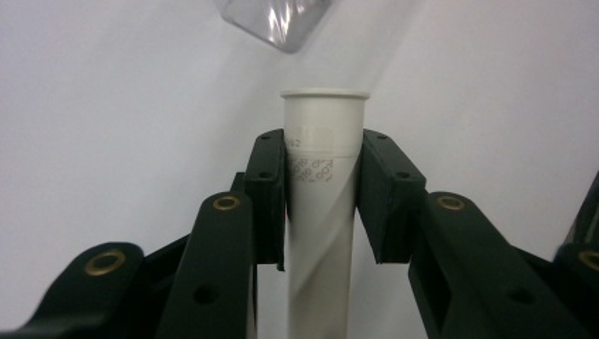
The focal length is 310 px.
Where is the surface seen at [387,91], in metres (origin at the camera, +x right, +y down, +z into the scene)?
(0.051, -0.046, 0.178)

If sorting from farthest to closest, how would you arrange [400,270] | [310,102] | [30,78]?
[30,78] > [400,270] > [310,102]

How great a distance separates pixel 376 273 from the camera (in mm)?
161

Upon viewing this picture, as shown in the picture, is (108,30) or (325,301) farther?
(108,30)

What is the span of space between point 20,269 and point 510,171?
0.28 metres

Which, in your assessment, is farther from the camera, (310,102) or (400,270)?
(400,270)

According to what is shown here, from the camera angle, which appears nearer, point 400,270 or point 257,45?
point 400,270

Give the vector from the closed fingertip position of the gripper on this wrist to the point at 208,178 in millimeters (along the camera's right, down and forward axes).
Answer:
(-58, 10, 71)

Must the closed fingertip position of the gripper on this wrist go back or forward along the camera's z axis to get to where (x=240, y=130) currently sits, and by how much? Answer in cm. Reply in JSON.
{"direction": "forward", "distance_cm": 7.4}

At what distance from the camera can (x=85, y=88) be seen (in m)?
0.20

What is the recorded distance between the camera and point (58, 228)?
18.1 cm

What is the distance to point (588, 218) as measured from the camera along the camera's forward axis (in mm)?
156

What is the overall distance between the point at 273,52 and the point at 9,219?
0.19 m

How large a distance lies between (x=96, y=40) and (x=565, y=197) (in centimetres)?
29.5

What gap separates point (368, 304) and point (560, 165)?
0.13 meters

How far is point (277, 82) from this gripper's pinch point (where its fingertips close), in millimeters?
93

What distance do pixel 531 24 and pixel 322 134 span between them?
179 mm

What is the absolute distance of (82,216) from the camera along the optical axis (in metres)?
0.18

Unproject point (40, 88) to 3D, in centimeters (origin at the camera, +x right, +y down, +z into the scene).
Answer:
(-17.0, -5.3, 19.9)

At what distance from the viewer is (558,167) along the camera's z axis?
0.532ft

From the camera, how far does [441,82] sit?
17.6 cm

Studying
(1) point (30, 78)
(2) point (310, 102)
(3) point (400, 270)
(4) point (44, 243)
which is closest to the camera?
(2) point (310, 102)

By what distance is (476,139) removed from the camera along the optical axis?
169 mm

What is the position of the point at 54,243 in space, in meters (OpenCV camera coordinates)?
(-0.145, 0.044, 0.180)

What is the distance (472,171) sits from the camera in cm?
16.6

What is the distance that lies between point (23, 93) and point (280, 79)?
170mm

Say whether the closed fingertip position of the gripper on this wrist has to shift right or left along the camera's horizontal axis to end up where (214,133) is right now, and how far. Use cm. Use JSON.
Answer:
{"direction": "left", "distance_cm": 5.6}
